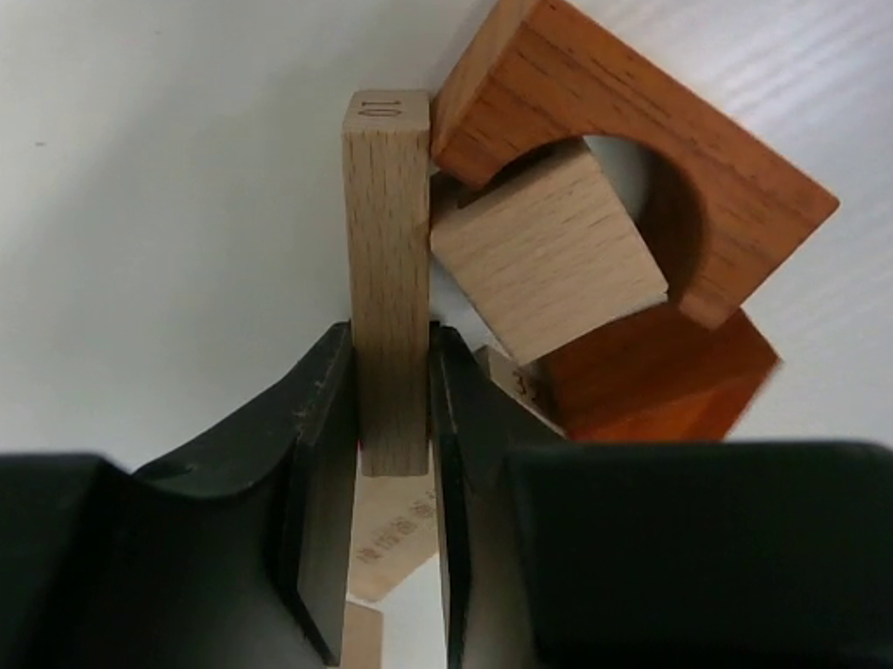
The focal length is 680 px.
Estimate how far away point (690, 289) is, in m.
0.119
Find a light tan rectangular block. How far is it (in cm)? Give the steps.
Position in the image: (548, 256)
Endpoints: (461, 286), (623, 210)
Size in pixels = √((623 - 461)² + (286 - 210)²) = 179 px
Physical size ≈ 3.0 cm
Depth = focal length × physical size / size in pixels = 680 × 3.0 / 179 = 11.4 cm
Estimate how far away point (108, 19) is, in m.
0.120
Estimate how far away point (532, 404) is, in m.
0.136
